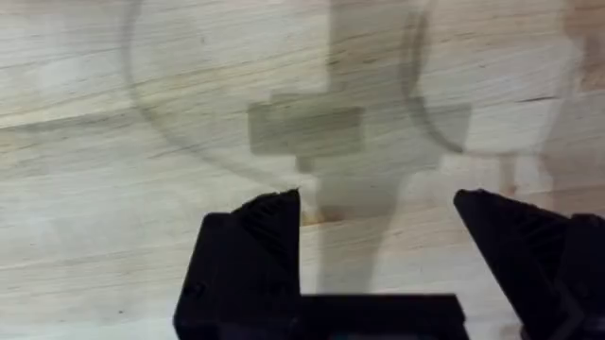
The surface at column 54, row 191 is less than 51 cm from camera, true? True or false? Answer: True.
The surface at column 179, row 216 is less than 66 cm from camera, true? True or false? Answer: True.
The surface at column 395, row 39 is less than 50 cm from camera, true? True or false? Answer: True.
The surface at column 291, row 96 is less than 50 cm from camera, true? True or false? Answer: True.
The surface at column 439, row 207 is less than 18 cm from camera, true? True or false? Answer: False.
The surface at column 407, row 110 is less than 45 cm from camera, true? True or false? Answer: True.
